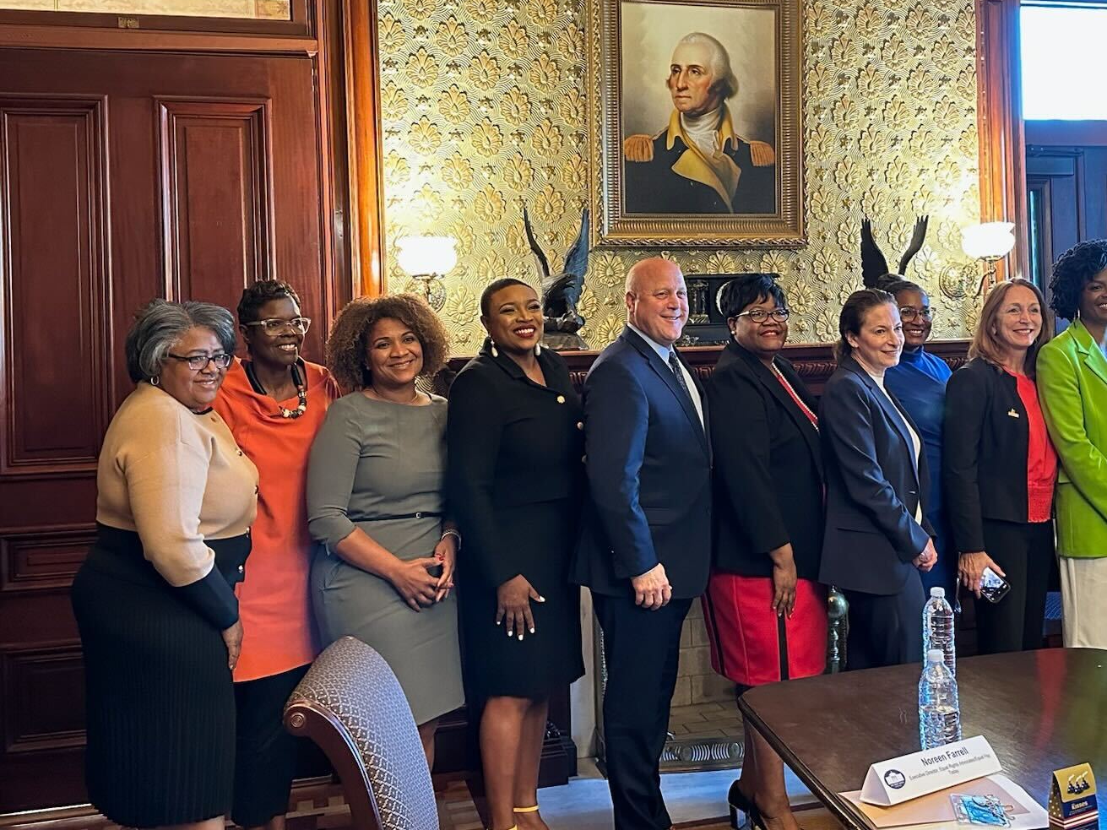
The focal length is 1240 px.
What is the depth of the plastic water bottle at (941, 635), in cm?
257.8
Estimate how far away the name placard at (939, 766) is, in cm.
200.4
